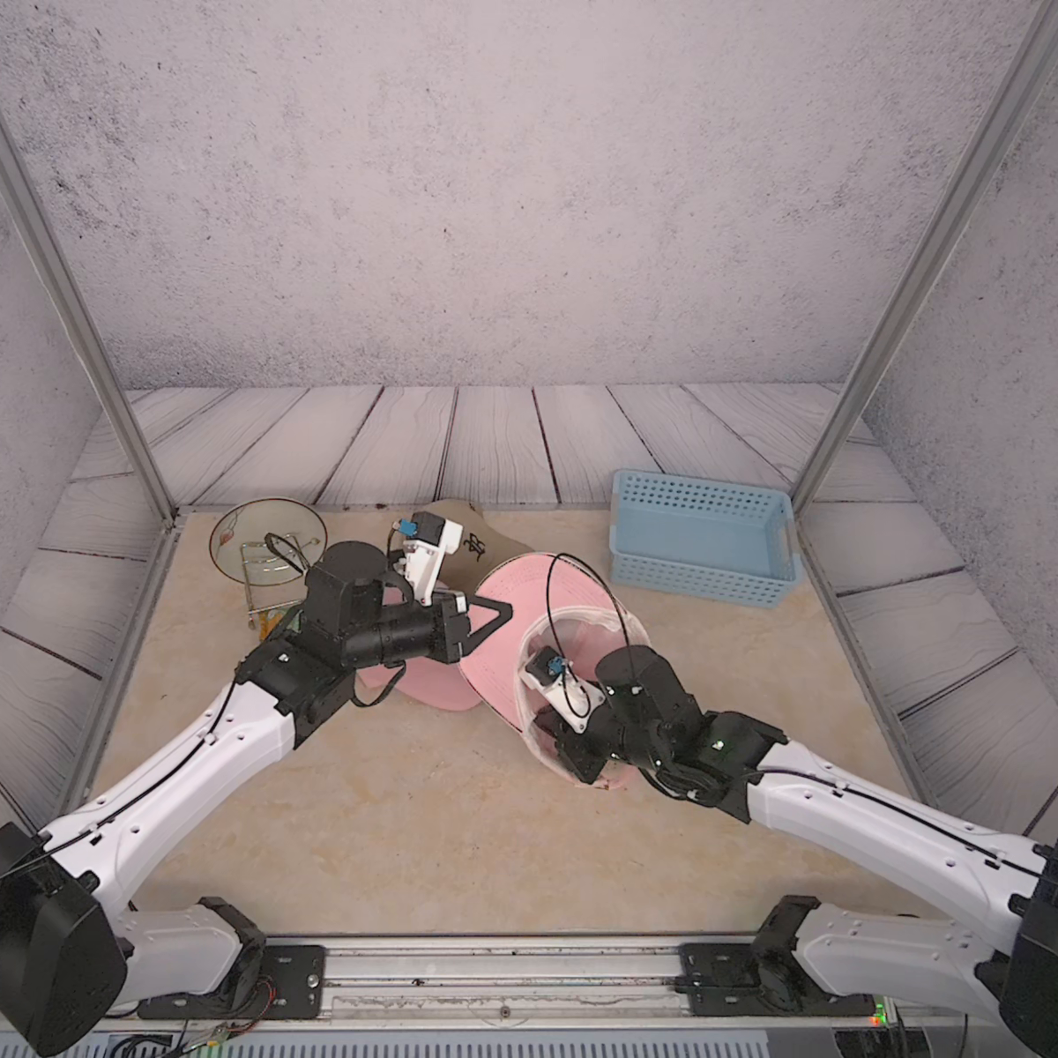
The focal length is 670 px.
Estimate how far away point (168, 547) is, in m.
1.210
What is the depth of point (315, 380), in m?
1.067
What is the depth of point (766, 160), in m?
0.833
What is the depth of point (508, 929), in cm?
78.8
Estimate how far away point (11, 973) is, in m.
0.420
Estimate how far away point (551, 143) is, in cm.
81.8
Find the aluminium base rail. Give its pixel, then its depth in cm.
(289, 996), 73.2 cm
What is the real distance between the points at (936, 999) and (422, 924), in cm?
50.0
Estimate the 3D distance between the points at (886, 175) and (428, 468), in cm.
76.3
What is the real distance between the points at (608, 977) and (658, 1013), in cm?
6.0
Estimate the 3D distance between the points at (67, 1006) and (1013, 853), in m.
0.612
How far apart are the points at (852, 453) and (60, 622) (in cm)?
126.8
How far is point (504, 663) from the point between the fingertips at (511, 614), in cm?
5.2
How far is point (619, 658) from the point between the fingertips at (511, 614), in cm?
12.2
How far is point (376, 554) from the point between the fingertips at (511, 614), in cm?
18.5
